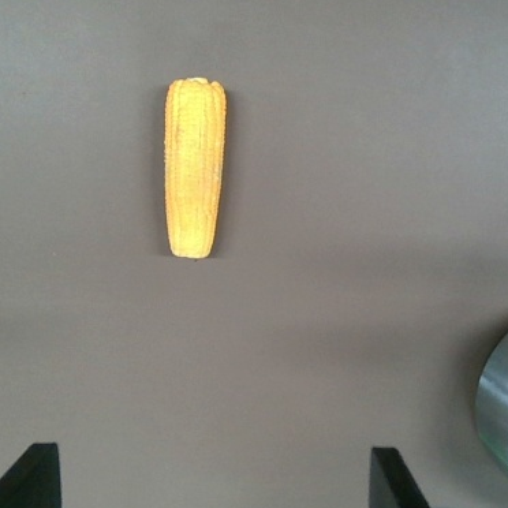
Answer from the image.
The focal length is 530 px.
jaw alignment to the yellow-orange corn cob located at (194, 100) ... 3.6 centimeters left, 16.4 centimeters up.
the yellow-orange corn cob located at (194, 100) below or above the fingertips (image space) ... Above.
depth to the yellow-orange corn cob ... 43.2 centimeters.
